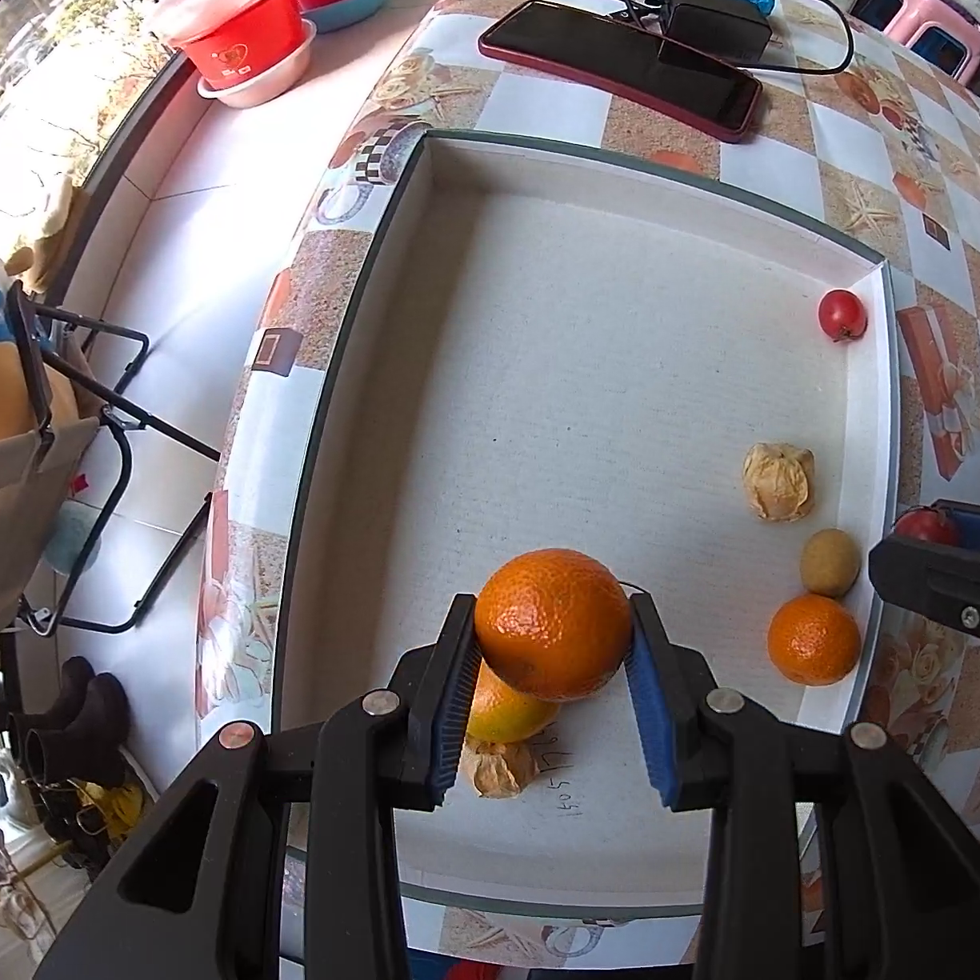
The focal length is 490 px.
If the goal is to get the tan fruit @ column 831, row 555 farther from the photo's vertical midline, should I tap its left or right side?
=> Left
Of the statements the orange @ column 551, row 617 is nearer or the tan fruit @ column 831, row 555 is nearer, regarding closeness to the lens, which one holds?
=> The orange is nearer
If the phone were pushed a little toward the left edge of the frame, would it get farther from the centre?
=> No
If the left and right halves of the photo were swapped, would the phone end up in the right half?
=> No
